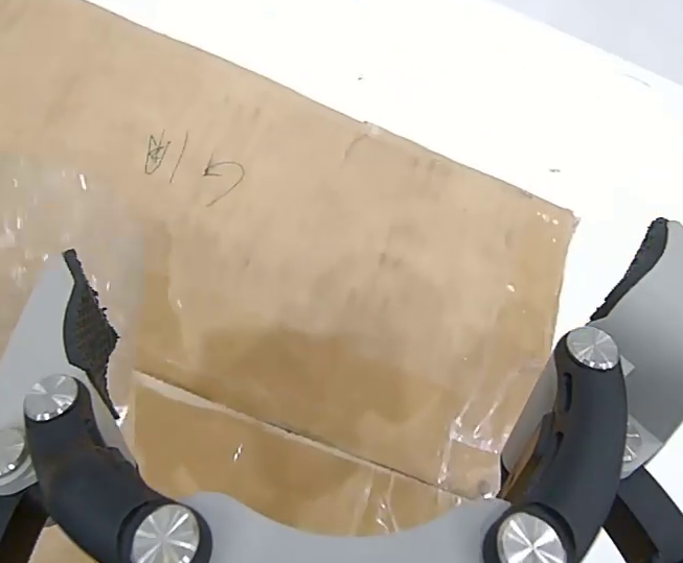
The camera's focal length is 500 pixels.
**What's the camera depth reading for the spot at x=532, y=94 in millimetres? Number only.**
407

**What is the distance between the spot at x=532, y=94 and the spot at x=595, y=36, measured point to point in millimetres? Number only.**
1125

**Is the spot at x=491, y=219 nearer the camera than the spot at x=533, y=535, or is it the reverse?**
spot at x=533, y=535

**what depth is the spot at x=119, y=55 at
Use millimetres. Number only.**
182

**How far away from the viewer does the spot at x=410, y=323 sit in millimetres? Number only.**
184

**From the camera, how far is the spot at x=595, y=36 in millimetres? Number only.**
1255

